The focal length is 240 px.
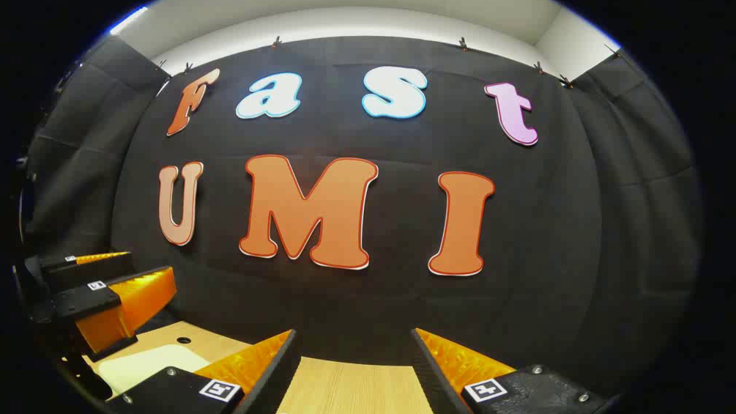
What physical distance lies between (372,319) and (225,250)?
461 millimetres

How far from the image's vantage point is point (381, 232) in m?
0.553

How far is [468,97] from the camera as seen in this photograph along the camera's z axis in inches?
23.49

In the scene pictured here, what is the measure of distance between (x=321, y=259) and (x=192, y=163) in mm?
539

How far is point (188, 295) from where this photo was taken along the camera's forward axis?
554 mm

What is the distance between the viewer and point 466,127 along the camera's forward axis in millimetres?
582

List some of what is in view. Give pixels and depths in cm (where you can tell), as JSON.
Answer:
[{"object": "black cloth wall", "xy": [350, 311], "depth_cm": 54.3}, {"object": "suitcase", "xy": [149, 363]}]

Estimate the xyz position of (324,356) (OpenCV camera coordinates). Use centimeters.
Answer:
(-11.9, 48.8, 54.0)

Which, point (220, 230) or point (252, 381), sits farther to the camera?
point (220, 230)

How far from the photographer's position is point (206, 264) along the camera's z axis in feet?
1.836

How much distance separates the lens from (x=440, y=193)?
1.840 ft

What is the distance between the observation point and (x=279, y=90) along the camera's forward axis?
0.630m

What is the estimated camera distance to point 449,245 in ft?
1.789

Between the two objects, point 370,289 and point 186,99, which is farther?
point 186,99

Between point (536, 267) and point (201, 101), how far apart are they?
4.239 feet

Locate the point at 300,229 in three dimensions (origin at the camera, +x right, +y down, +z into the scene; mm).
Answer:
(-165, 62, 556)

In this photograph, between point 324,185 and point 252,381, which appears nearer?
point 252,381

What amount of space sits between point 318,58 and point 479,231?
797 millimetres
